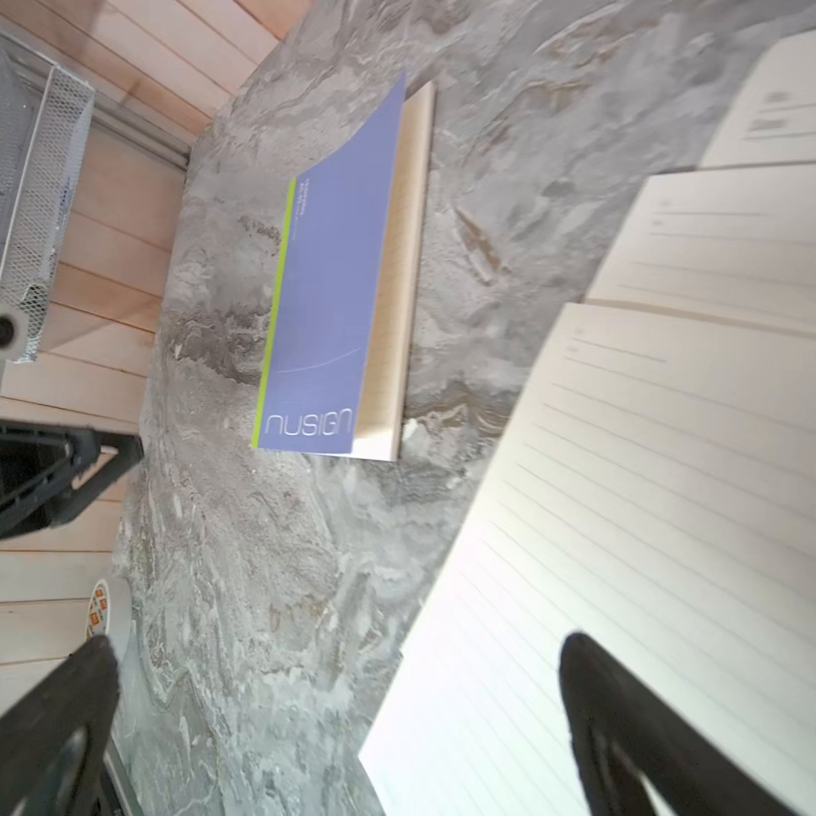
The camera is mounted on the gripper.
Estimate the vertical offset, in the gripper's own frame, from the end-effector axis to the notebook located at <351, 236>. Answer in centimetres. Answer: up: 4 centimetres
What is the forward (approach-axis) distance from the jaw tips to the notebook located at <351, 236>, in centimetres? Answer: 27 centimetres
